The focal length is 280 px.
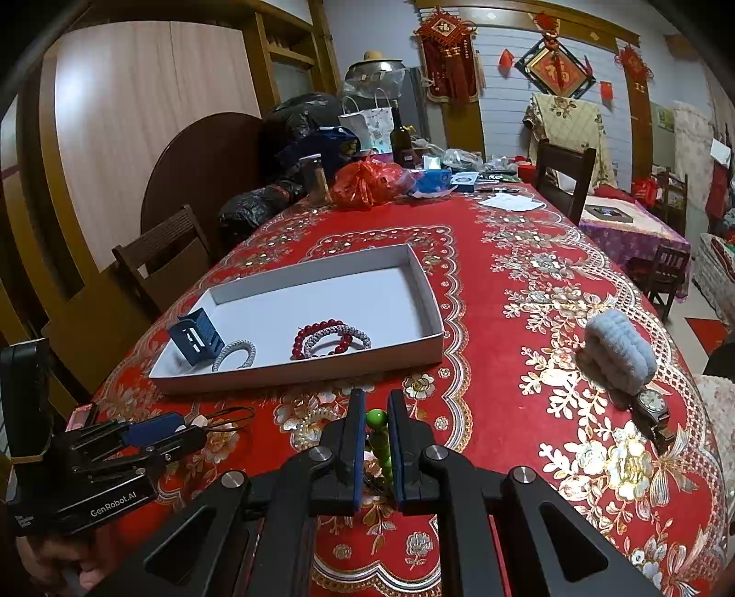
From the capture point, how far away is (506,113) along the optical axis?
188.2 cm

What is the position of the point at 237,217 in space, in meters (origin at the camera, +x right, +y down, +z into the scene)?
(-0.471, -0.388, 0.882)

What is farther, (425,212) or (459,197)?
(459,197)

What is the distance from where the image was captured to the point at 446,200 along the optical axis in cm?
68.0

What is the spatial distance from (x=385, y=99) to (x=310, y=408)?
207.6 centimetres

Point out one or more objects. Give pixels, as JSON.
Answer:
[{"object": "pale fluffy scrunchie", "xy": [616, 356]}, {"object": "green bead bracelet", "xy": [377, 420]}, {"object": "wristwatch", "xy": [649, 406]}]

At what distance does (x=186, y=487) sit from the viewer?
0.601 feet

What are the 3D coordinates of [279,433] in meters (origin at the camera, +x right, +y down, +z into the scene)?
(-0.078, 0.092, 0.223)

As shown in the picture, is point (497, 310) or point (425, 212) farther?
point (425, 212)

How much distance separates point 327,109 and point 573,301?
145.6cm

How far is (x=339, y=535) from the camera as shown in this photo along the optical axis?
0.148m

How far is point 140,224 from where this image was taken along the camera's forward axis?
0.814 metres

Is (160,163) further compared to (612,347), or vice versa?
(160,163)

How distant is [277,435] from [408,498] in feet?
0.622

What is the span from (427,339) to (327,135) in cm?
87.3

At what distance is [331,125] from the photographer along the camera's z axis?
1.165m

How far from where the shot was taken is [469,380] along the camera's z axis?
232 mm

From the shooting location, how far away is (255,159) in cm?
127.9
